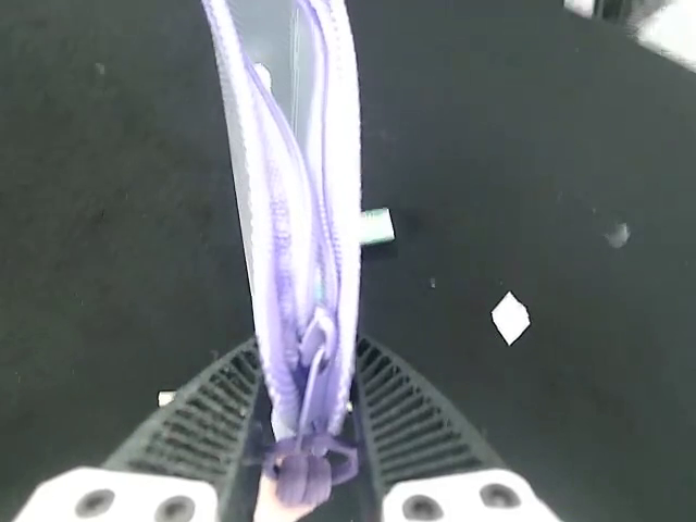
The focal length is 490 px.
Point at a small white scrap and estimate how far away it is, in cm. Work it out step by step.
Pixel: (511, 315)
Opposite edges: (497, 306), (522, 331)
Size in the image = sqrt((522 - 497)^2 + (331 - 306)^2) = 35 px
Physical size: about 2.4 cm
Depth = focal length * physical size / size in the image = 490 * 2.4 / 35 = 33.6 cm
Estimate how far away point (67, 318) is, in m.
0.30
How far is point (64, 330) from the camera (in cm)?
29.9
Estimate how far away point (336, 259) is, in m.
0.11
